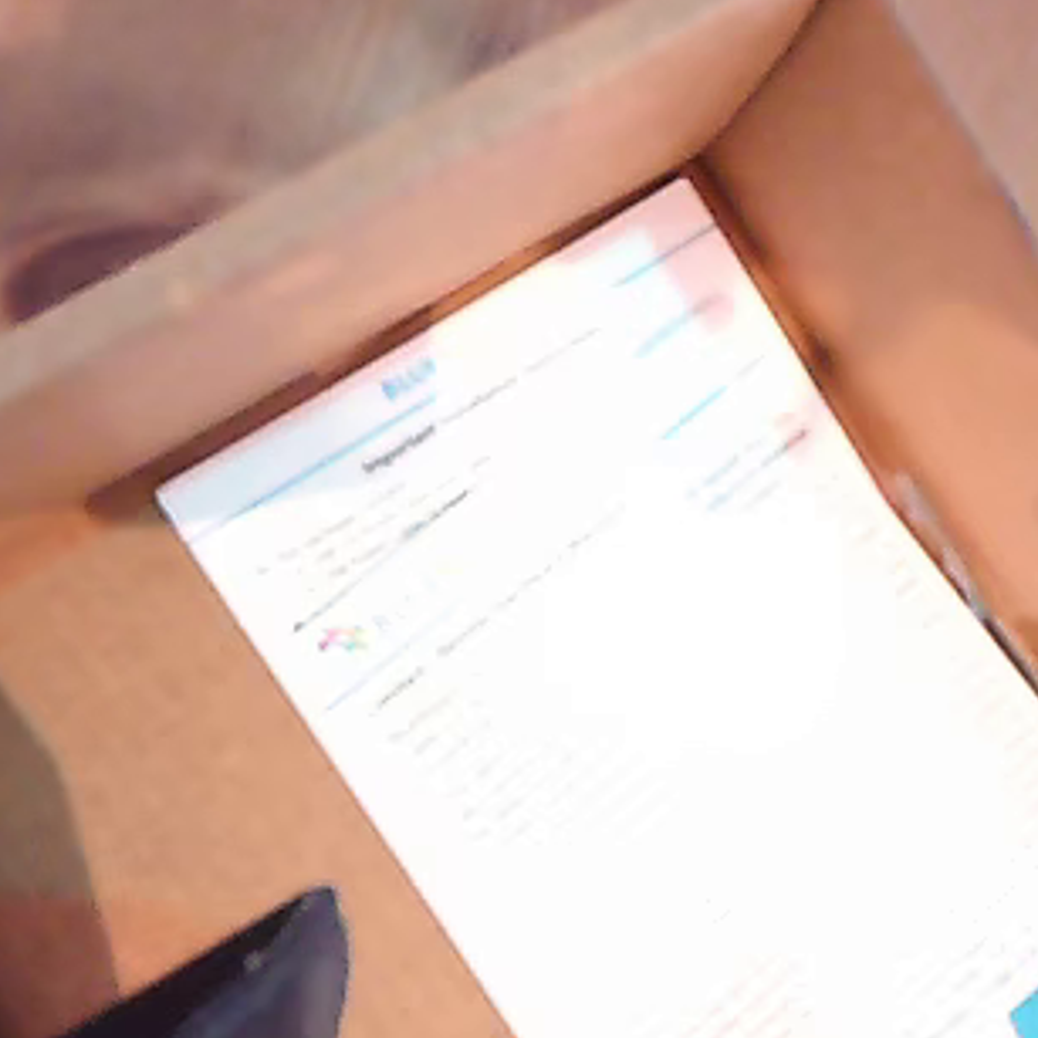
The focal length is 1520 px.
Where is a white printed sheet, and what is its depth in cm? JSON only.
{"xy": [681, 748], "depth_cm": 19.4}
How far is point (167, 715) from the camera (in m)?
0.181
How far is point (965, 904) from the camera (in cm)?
20.3
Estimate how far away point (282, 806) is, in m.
0.184
